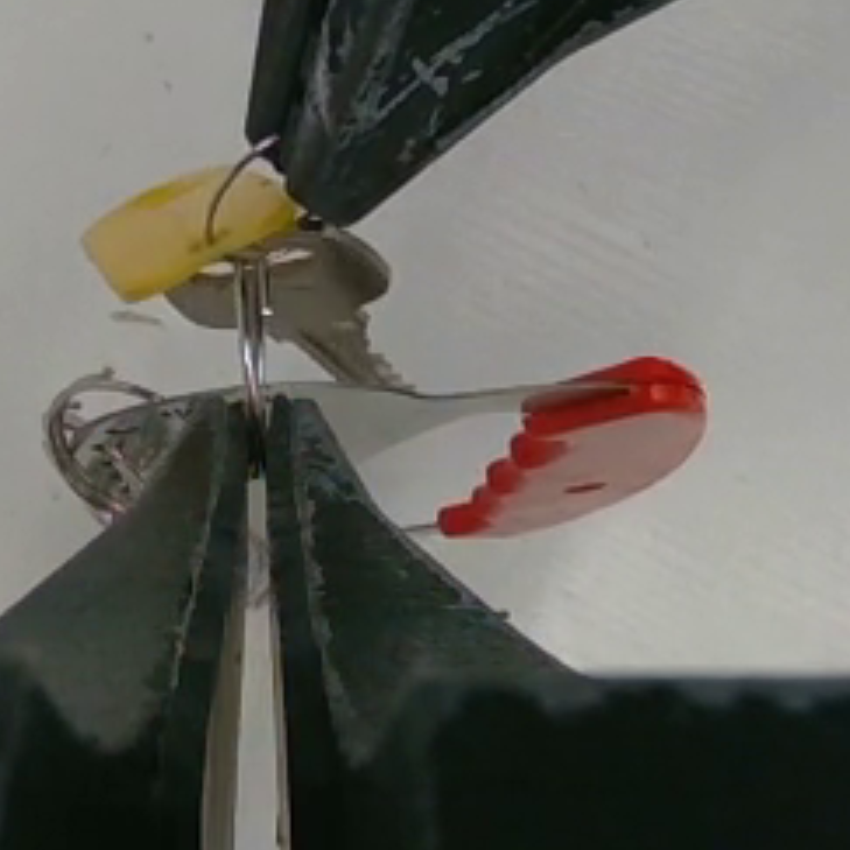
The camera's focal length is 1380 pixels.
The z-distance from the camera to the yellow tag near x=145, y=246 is 145 mm.
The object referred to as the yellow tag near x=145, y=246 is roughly 22 mm long.
